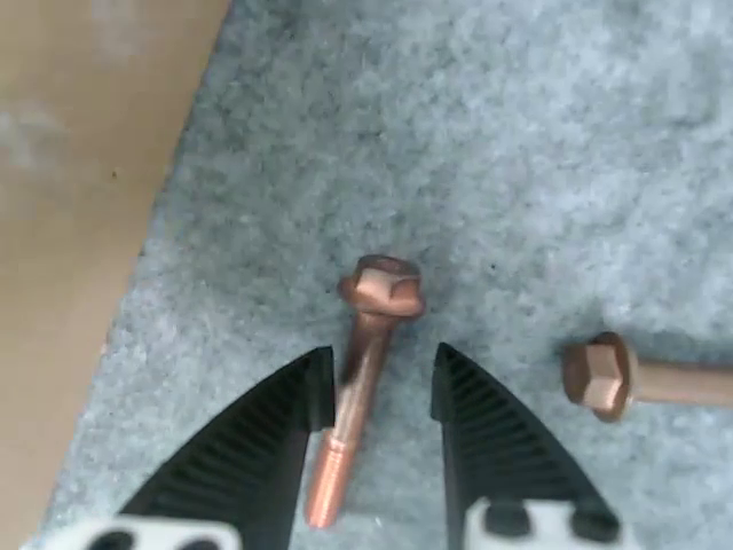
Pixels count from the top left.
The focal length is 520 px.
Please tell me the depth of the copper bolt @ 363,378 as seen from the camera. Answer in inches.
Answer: 4.8 inches
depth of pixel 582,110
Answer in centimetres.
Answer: 11.7 centimetres
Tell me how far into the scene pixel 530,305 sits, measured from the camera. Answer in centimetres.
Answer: 12.6 centimetres
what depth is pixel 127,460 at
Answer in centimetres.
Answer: 14.7 centimetres
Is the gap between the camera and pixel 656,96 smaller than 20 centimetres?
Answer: yep
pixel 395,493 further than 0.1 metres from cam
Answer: yep
